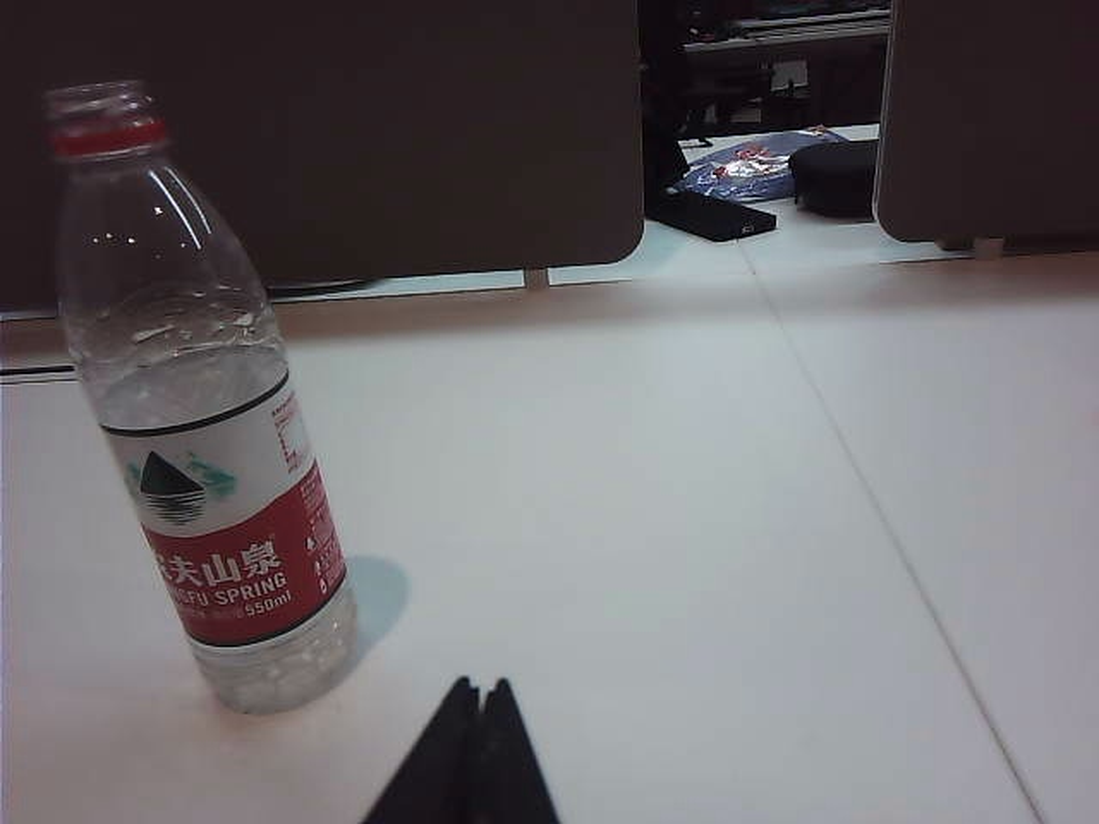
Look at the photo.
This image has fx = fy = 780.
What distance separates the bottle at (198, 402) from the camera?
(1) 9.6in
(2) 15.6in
1
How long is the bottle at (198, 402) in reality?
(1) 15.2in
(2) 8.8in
2
